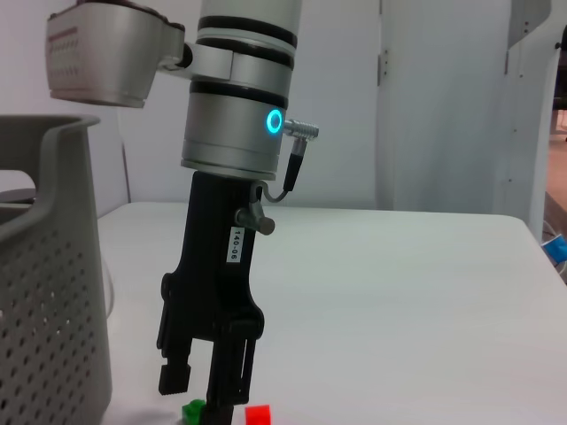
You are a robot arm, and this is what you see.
* **sensor-to-surface at (466, 139) distance:** 0.800 m
* **sensor-to-surface at (285, 100) distance:** 0.281 m
* **sensor-to-surface at (469, 368) distance:** 0.397 m
* **sensor-to-surface at (57, 190) distance:** 0.271 m
* **sensor-to-surface at (262, 263) distance:** 0.599 m
* **sensor-to-surface at (224, 388) distance:** 0.298 m
